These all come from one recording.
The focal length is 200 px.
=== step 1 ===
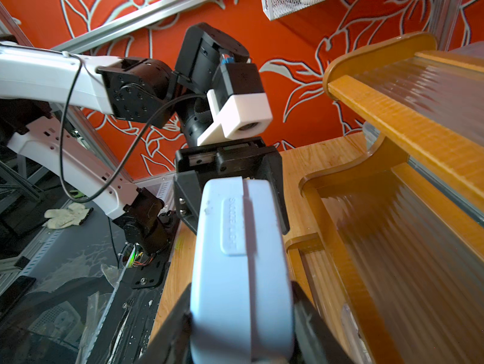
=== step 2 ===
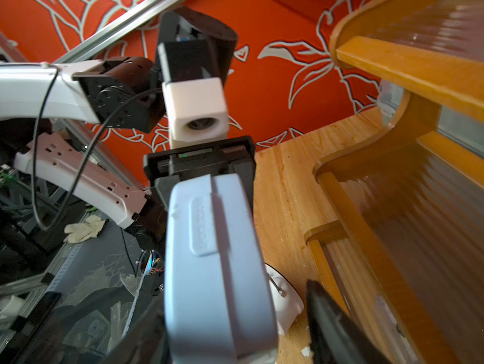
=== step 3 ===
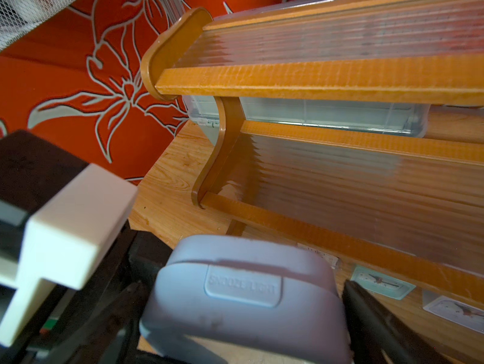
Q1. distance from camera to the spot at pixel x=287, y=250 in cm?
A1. 8.5

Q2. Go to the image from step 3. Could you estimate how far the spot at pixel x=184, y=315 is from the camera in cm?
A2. 7.4

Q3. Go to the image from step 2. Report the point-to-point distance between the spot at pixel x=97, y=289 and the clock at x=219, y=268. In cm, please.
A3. 61.9

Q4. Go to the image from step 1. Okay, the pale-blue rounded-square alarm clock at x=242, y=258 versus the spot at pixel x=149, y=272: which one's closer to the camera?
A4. pale-blue rounded-square alarm clock at x=242, y=258

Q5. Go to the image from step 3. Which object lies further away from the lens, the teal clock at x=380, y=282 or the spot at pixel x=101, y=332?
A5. teal clock at x=380, y=282

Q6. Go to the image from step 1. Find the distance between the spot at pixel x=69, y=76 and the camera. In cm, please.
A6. 25.2

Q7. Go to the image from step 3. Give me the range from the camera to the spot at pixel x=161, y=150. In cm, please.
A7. 66.9

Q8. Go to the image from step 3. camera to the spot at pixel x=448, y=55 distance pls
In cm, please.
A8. 9.3

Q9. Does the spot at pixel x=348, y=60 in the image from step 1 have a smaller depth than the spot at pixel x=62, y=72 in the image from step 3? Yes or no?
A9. Yes

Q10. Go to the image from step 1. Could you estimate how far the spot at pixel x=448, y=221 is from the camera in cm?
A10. 21.2

